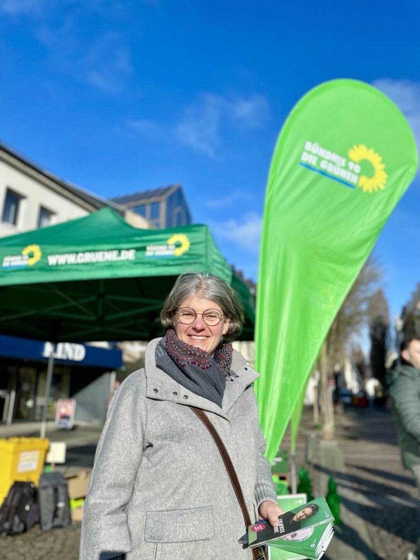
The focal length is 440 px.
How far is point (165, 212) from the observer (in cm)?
3972

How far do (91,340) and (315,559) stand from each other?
7.76 meters

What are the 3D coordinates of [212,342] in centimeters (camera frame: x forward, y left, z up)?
(184, -1, -26)

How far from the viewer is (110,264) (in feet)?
14.0

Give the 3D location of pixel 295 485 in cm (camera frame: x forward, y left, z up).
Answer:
(494, -96, -232)

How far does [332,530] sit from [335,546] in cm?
409

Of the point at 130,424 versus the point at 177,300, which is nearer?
the point at 130,424

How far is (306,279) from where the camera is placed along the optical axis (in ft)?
11.6

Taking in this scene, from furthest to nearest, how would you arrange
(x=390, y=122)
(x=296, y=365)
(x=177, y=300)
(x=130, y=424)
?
(x=390, y=122) > (x=296, y=365) > (x=177, y=300) > (x=130, y=424)

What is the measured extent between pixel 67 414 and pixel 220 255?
1130 cm

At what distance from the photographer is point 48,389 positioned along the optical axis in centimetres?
754

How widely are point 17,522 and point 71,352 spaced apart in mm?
13953

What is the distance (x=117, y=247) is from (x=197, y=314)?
8.63ft

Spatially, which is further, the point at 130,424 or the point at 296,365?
the point at 296,365

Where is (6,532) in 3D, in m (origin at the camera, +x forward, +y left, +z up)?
(5.09, 2.36, -2.94)

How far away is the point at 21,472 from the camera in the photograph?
19.0 feet

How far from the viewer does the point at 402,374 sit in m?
3.39

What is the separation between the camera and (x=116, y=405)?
156cm

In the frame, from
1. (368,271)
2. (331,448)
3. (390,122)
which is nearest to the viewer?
(390,122)

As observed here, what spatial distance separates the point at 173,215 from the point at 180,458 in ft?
135

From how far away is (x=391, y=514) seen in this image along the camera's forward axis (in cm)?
623

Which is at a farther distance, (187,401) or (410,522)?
(410,522)

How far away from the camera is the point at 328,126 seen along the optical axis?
408 cm
